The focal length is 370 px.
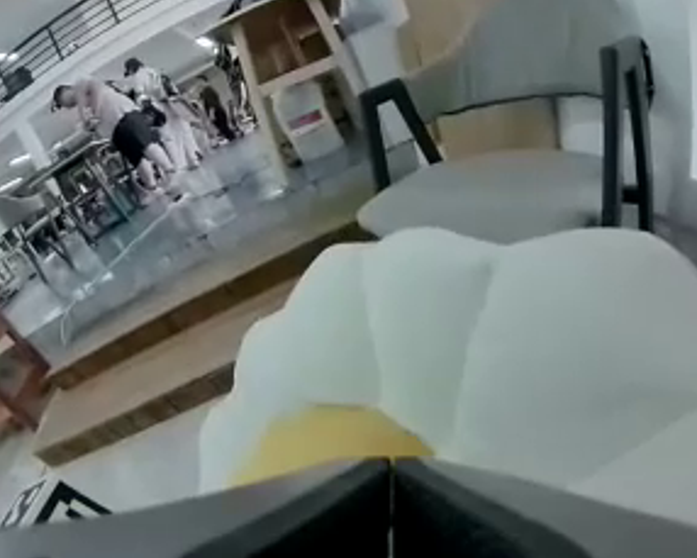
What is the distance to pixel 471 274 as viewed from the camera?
0.394m

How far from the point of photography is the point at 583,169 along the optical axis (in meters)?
0.503

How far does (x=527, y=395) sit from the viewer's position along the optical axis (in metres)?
0.322

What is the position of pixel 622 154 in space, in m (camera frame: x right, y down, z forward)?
(0.304, -0.142, 0.335)

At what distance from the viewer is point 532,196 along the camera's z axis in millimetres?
488

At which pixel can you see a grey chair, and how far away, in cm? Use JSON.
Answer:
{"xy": [539, 71], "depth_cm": 61.6}

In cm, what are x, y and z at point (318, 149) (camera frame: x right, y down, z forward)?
(-17.9, -72.8, 202.0)

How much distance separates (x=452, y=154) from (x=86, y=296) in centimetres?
199.3

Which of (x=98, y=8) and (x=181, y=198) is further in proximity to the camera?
(x=98, y=8)

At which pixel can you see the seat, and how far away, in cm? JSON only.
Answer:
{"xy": [576, 364], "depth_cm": 27.0}

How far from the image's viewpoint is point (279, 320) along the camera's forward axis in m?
0.736

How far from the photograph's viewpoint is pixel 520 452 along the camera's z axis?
0.334 m

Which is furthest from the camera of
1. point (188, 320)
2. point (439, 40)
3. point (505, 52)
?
point (188, 320)

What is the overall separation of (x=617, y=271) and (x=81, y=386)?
1794 millimetres

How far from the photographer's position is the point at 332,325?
62.1 centimetres

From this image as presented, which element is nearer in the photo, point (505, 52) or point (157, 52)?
point (505, 52)

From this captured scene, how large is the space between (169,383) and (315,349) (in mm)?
751

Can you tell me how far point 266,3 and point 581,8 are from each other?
1.172 m

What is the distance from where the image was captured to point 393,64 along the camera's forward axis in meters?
1.397
